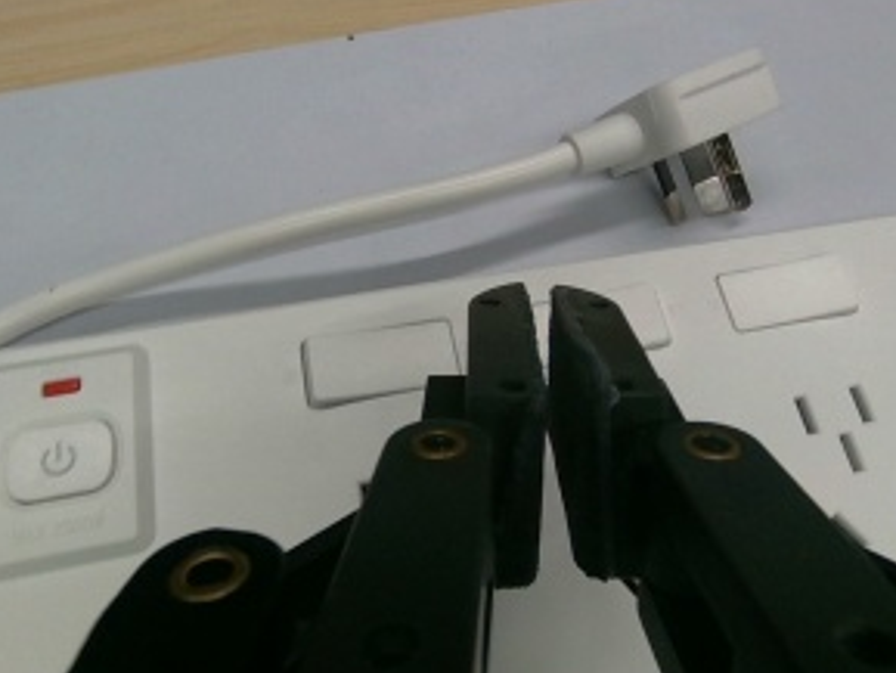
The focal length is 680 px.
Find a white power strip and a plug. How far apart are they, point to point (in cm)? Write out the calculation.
White power strip: pixel (153, 435), depth ~ 12.3 cm
Plug: pixel (686, 113), depth ~ 15.1 cm
Gap in the image plane ~ 12.6 cm
Depth gap = 15.1 - 12.3 = 2.8 cm
Total distance = sqrt(gap in the image plane**2 + depth gap**2) = sqrt(12.6**2 + 2.8**2) = 12.9 cm
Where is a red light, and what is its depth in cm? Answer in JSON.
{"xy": [57, 389], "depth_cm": 12.3}
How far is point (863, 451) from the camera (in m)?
0.13
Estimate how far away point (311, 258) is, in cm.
16.6
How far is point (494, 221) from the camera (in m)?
0.17
